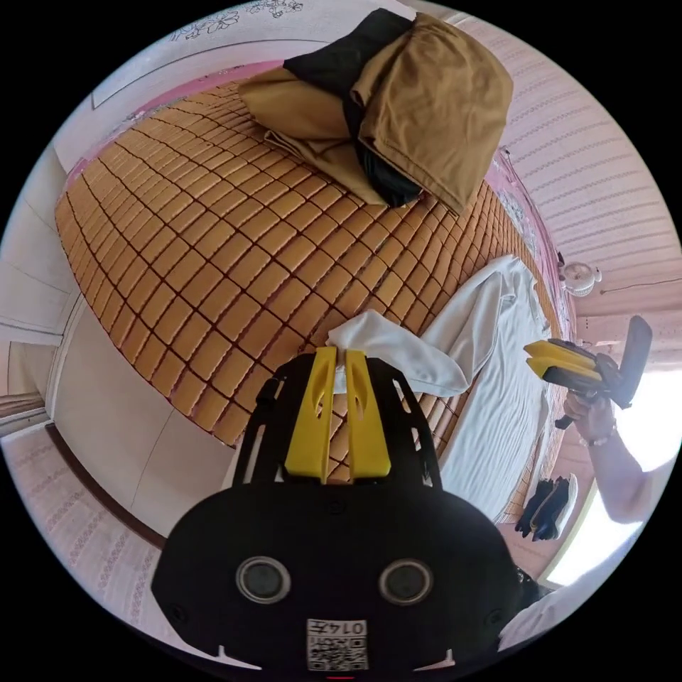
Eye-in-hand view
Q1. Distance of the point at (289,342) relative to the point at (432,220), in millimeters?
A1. ~300mm

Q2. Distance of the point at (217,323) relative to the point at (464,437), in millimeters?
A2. ~377mm

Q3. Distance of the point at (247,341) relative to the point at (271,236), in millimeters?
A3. ~112mm

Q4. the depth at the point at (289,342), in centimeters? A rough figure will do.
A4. ~19cm

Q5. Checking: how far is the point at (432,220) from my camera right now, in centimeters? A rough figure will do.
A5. ~27cm

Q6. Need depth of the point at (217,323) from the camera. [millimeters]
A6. ~165mm

